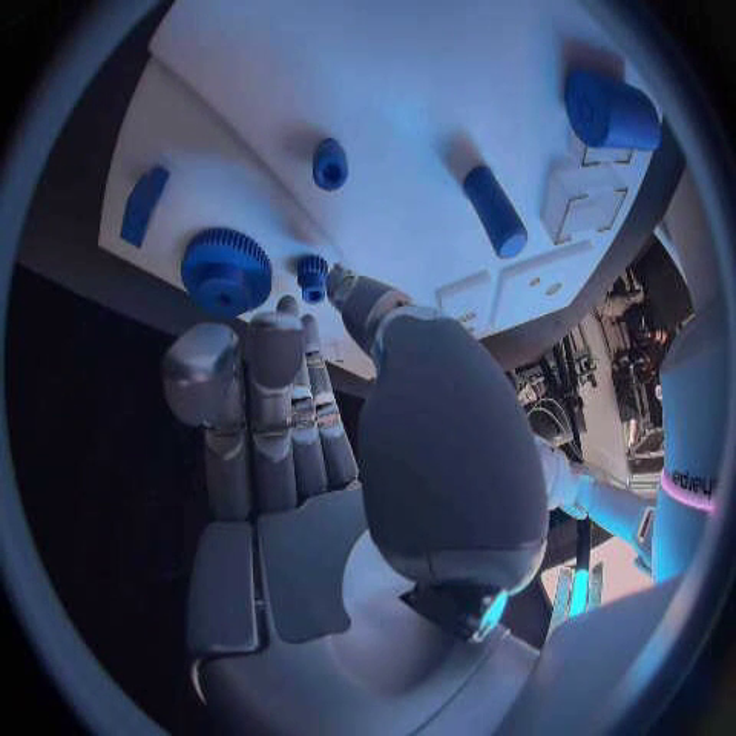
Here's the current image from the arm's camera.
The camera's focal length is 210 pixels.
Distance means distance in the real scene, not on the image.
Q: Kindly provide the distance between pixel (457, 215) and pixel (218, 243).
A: About 137 millimetres apart.
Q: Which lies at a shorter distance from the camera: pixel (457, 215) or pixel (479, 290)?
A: The closer one is pixel (457, 215).
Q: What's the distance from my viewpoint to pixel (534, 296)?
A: About 193 millimetres from the camera.
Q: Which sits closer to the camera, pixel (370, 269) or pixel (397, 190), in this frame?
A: The nearer one is pixel (397, 190).
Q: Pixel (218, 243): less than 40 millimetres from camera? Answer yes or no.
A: No
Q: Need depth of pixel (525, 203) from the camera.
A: 90 millimetres, roughly.
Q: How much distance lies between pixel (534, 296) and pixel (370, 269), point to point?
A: That's roughly 209 millimetres.
